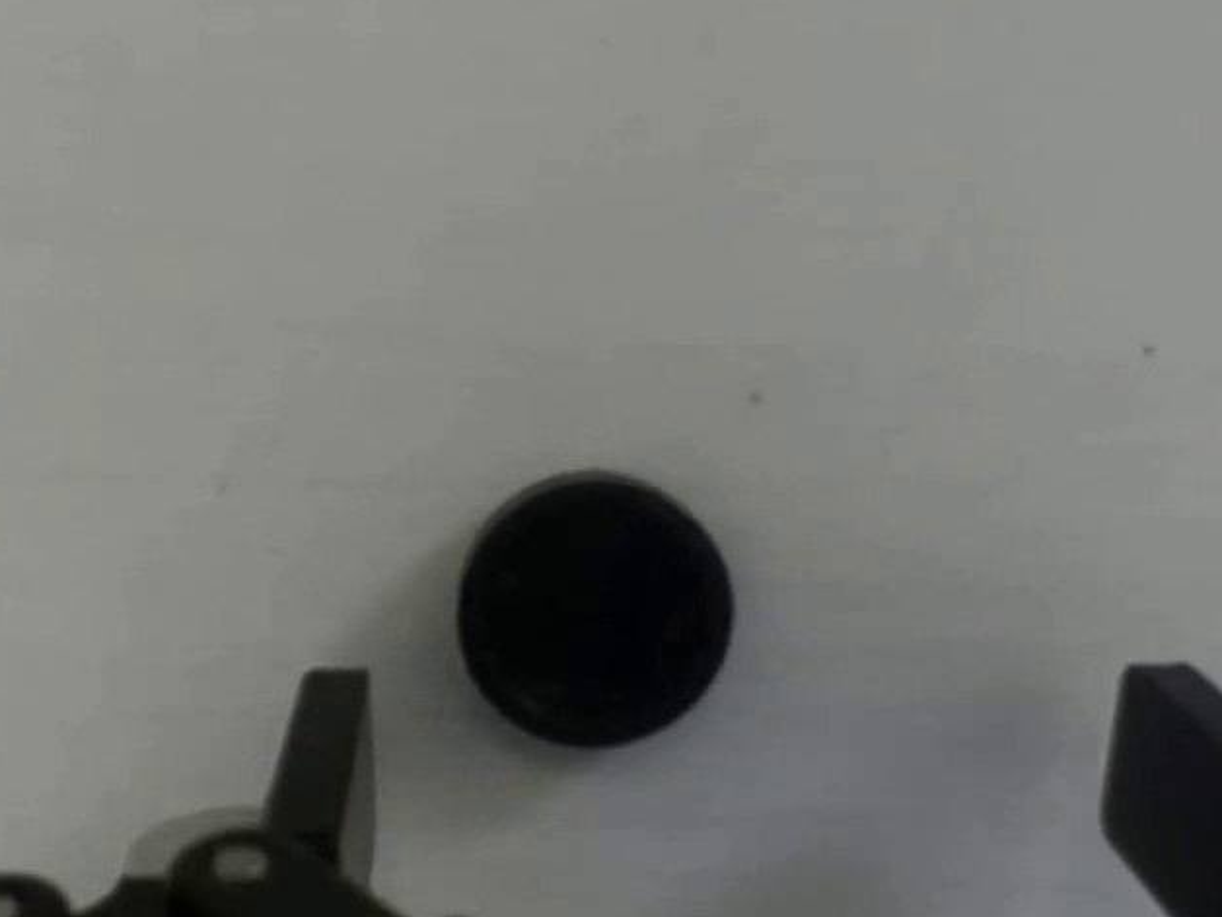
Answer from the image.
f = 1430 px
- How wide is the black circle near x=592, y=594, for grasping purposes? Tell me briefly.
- The physical width of the black circle near x=592, y=594 comes out to 3.2 centimetres.
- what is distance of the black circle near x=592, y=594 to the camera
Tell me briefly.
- The range from the camera to the black circle near x=592, y=594 is 16.4 centimetres.
